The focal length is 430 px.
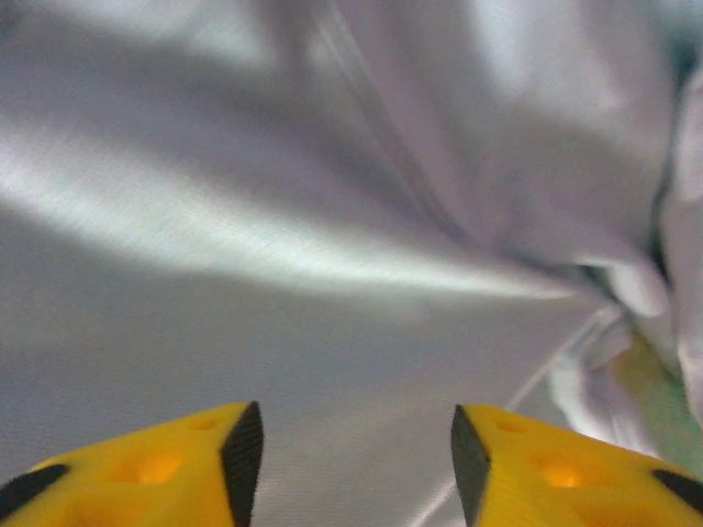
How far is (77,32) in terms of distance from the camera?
11.0 cm

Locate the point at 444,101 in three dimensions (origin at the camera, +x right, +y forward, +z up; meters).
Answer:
(0.039, 0.179, 0.067)

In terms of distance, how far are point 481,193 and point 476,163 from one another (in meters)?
0.01

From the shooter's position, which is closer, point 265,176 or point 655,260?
point 265,176

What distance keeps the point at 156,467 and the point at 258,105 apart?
108 mm

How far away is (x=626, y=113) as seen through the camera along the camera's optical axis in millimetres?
211

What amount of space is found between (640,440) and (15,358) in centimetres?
33.0

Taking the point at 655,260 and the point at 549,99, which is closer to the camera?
the point at 549,99

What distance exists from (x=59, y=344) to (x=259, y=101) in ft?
0.31

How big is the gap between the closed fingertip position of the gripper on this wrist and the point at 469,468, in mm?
27

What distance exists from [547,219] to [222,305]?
159 millimetres

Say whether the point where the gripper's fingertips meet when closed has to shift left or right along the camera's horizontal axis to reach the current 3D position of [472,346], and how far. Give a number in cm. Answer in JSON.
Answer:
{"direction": "right", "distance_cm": 5.2}

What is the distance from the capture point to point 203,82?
12.8cm

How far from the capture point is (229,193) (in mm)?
139

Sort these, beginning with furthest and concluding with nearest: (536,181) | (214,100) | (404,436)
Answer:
(536,181), (404,436), (214,100)

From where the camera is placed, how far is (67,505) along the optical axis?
0.06 meters

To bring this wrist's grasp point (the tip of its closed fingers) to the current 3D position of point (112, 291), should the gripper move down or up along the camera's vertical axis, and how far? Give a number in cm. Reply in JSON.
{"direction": "up", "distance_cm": 2.1}

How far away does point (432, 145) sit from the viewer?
18.0cm

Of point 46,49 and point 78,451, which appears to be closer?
point 78,451

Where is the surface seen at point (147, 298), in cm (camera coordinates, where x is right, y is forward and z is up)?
(-6.3, 13.2, -1.1)

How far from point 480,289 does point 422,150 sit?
0.07 metres

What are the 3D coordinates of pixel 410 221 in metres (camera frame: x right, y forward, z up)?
(0.023, 0.172, 0.017)

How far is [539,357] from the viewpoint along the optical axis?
0.20m

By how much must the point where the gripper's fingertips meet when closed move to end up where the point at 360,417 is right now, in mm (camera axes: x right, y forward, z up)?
(3, 78, -32)

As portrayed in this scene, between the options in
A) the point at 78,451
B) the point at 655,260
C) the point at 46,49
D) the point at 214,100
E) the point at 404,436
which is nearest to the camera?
the point at 78,451

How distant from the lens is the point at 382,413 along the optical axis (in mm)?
175

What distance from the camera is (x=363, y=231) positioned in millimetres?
162
